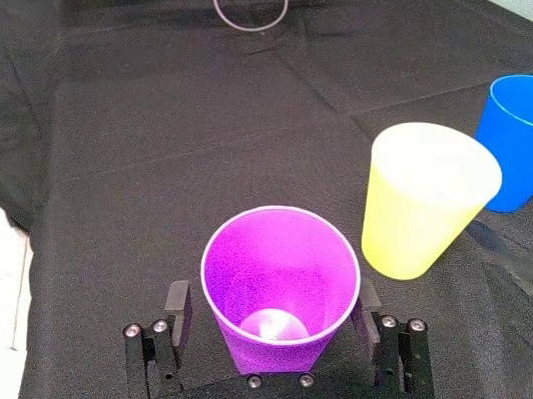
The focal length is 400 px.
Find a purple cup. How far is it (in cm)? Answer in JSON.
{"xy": [281, 285], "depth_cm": 19.4}
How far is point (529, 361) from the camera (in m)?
0.209
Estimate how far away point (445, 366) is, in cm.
20.7
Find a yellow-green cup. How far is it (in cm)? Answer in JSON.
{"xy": [426, 209], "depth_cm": 18.6}
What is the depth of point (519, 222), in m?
0.277
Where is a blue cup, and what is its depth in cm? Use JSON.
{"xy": [526, 139], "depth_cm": 23.3}
